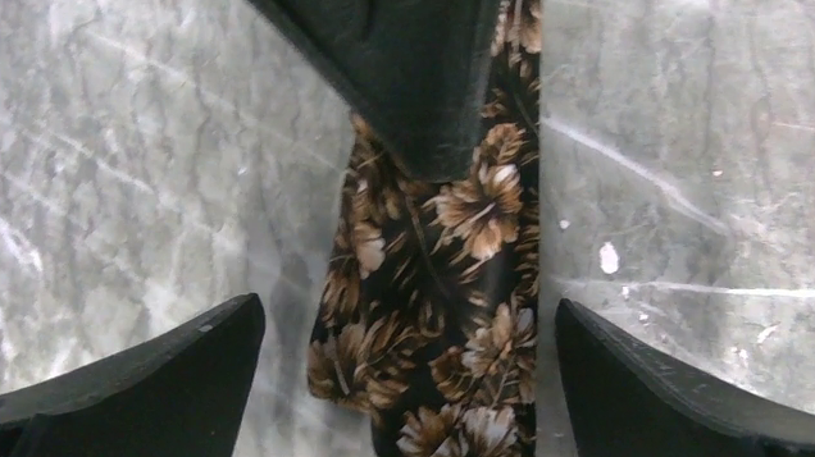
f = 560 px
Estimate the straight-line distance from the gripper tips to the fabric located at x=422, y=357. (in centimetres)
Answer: 3.1 centimetres
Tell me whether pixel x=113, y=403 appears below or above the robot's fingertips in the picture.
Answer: below
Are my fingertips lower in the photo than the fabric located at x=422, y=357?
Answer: no
